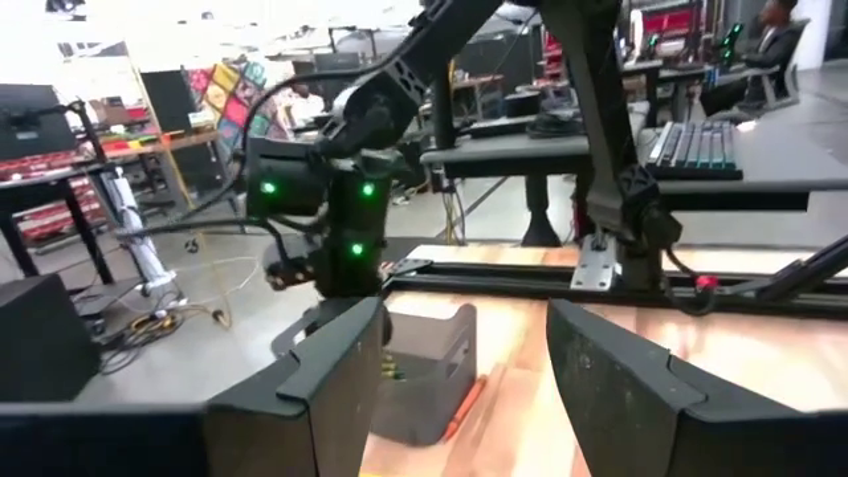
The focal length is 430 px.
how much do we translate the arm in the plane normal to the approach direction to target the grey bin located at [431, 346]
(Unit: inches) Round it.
left 0, down 9
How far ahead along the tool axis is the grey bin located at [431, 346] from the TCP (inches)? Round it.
13
